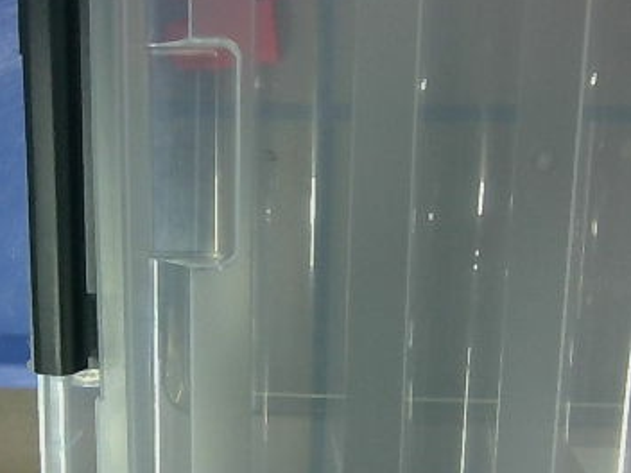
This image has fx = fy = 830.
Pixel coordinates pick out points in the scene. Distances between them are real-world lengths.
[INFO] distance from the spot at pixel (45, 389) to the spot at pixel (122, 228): 7.4 cm
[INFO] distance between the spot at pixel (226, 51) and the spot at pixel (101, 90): 4.8 cm
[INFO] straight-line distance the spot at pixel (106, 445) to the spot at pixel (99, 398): 1.8 cm
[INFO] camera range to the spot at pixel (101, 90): 30.5 cm
